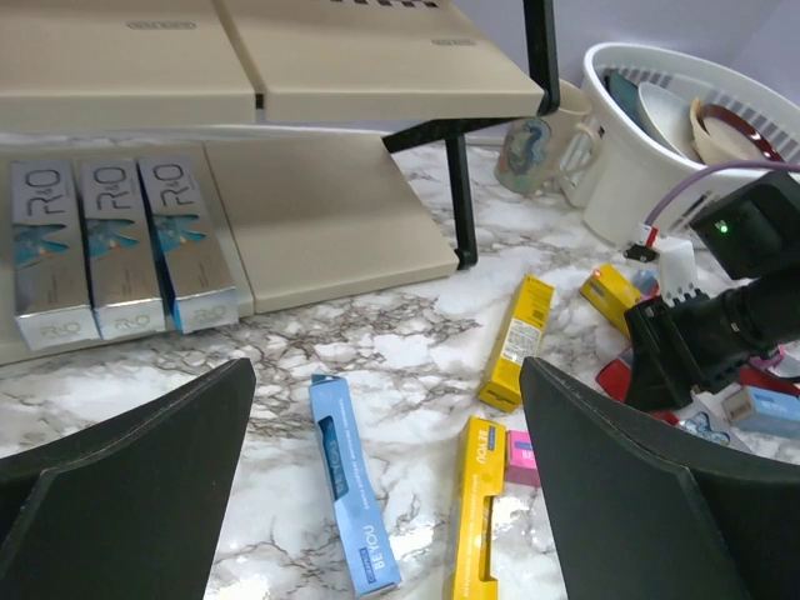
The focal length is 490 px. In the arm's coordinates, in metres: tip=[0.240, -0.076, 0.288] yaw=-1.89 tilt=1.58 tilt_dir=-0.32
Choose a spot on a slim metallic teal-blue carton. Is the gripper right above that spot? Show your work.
Slim metallic teal-blue carton: pixel (359, 519)
Spot straight below the gripper: (305, 571)
Error right in the image ≈ 0.032 m
Error up in the image ≈ 0.027 m
Image right, in the arm's axes = (cos(yaw), sin(yaw)) = (cos(-1.89), sin(-1.89)) = (-0.314, -0.949)
Image up, in the arm's axes = (-sin(yaw), cos(yaw)) = (0.949, -0.314)
Move = error right * image right + error up * image up = 0.032 * (-0.314, -0.949) + 0.027 * (0.949, -0.314) = (0.016, -0.039) m
Target = tip + move = (0.240, -0.076) + (0.016, -0.039) = (0.256, -0.115) m
Length of the move = sqrt(0.016^2 + (-0.039)^2) = 0.042 m
Lined up (within 0.02 m)? 0.042 >= 0.02, so no
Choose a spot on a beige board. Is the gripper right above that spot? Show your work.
Beige board: pixel (329, 221)
Spot straight below the gripper: (305, 571)
Error right in the image ≈ -0.019 m (measured in the arm's xy plane; from this camera angle, the point appears right of the landing spot)
Error up in the image ≈ 0.342 m
Image right, in the arm's axes = (cos(yaw), sin(yaw)) = (cos(-1.89), sin(-1.89)) = (-0.314, -0.949)
Image up, in the arm's axes = (-sin(yaw), cos(yaw)) = (0.949, -0.314)
Move = error right * image right + error up * image up = -0.019 * (-0.314, -0.949) + 0.342 * (0.949, -0.314) = (0.331, -0.089) m
Target = tip + move = (0.240, -0.076) + (0.331, -0.089) = (0.571, -0.165) m
Length of the move = sqrt(0.331^2 + (-0.089)^2) = 0.343 m
Lined up (within 0.02 m)? 0.343 >= 0.02, so no
